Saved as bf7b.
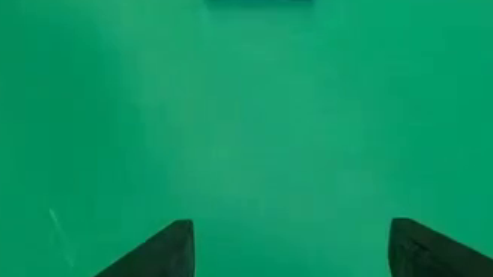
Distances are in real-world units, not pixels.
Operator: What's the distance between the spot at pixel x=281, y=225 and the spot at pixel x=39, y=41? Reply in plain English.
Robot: Approximately 0.158 m.
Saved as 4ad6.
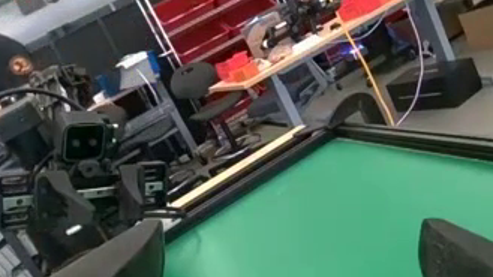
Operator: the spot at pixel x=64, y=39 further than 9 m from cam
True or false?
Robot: false
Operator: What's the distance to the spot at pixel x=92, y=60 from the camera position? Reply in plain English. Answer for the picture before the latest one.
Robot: 0.256 m from the camera.
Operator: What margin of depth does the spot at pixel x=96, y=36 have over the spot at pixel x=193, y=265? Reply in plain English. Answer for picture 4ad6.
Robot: Roughly 3.477 m.
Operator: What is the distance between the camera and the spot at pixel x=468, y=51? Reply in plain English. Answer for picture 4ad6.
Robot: Estimated at 3.610 m.
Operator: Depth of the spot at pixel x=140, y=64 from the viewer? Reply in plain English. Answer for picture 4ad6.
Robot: 3.424 m from the camera.
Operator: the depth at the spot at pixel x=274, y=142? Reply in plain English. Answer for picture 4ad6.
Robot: It's about 0.834 m away.
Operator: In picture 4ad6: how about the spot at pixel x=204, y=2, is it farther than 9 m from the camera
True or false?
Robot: false
